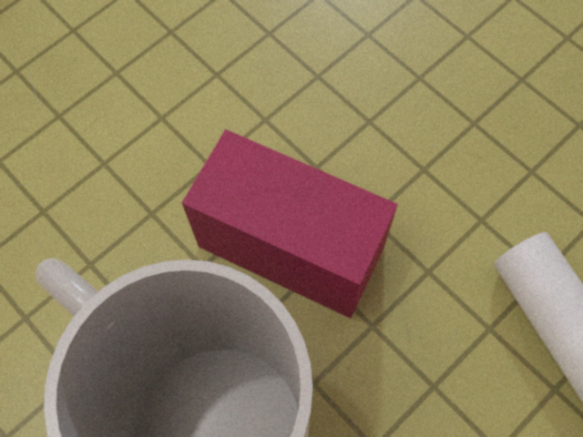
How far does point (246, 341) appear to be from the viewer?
273 millimetres

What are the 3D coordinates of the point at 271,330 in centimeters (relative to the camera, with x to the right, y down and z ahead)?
(-0.6, 3.4, 22.4)

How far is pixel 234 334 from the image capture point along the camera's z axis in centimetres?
26.7

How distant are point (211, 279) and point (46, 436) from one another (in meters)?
0.131

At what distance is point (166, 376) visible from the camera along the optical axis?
292 mm

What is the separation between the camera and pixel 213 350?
0.296 metres

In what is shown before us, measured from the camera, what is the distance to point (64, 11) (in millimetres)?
364

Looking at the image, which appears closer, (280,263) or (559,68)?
(280,263)

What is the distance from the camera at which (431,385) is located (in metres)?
0.294

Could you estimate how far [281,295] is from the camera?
0.308 meters

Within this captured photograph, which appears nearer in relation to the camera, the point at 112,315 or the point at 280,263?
the point at 112,315

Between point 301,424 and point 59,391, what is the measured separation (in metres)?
0.063

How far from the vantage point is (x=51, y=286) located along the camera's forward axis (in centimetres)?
21.5

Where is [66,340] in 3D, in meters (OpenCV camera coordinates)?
(-0.059, 0.032, 0.193)

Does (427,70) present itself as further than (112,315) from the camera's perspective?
Yes

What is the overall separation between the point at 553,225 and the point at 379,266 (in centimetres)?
7.9
